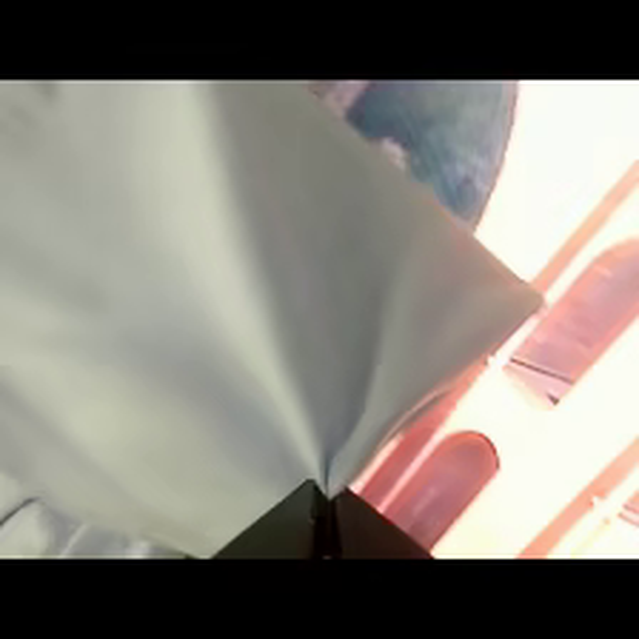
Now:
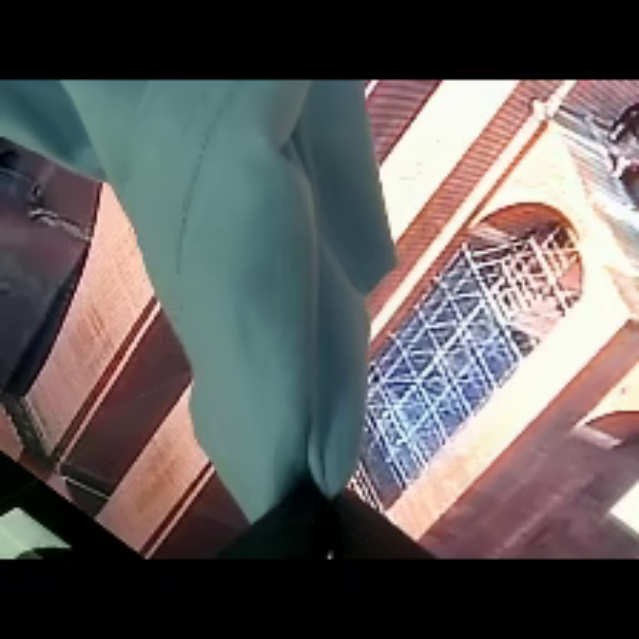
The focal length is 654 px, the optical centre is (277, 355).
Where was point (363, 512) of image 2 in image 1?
on the gripper
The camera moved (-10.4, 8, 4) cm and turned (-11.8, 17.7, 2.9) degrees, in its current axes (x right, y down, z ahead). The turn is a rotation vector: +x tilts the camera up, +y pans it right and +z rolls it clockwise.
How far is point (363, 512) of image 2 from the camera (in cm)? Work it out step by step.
Same point in image 1: it moves with the camera, so can't triangulate
Estimated depth ≈ 14.0 cm
